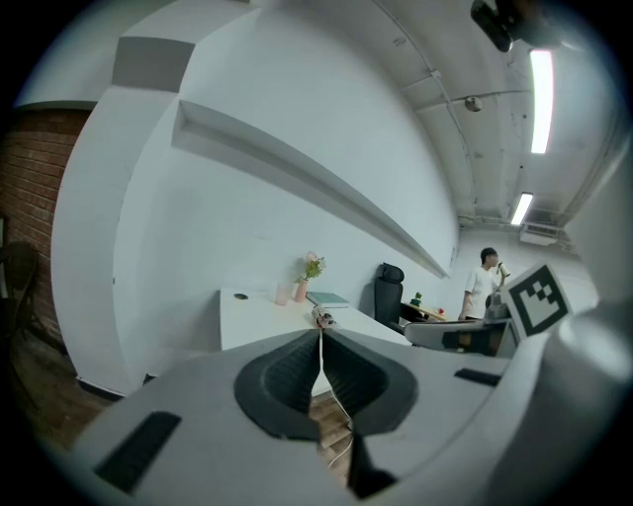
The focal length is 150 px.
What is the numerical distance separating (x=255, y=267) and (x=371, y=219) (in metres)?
1.007

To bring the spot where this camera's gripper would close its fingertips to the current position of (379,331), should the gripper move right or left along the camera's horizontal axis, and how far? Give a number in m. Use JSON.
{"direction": "right", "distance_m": 0.307}

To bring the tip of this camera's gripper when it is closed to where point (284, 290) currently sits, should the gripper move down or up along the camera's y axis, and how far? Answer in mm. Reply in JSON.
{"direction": "down", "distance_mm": 117}

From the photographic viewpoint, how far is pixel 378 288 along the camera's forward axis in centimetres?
127.2

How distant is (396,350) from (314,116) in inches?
38.31

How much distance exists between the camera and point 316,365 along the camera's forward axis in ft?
0.308

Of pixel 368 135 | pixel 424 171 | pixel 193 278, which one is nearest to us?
pixel 193 278

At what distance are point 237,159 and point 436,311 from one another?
8.943 ft

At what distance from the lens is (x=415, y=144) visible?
4.457 feet

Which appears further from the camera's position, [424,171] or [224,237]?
[424,171]

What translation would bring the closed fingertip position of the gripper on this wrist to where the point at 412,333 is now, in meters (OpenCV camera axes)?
(0.108, 0.045, 0.045)

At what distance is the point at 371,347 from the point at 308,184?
36.38 inches

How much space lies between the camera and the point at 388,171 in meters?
1.056

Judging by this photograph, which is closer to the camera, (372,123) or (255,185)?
(255,185)

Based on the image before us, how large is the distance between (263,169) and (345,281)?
96.9 centimetres

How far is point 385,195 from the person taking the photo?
1063mm

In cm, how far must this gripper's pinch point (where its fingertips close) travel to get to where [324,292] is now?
99.4

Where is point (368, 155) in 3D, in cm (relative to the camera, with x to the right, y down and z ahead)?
(34.0, -69.5, 89.9)

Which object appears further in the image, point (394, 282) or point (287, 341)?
point (394, 282)

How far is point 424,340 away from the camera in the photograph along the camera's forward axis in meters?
0.138

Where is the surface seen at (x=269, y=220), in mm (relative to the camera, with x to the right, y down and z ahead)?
(-270, -185, 770)

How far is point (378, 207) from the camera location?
40.28 inches

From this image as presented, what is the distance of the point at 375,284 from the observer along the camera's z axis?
1.266m

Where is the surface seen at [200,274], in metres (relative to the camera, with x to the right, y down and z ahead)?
(-0.581, 0.094, 0.611)

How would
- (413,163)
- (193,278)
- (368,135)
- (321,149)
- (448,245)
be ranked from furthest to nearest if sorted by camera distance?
(448,245), (413,163), (368,135), (321,149), (193,278)

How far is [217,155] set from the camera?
55.4cm

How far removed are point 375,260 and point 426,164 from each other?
1597 mm
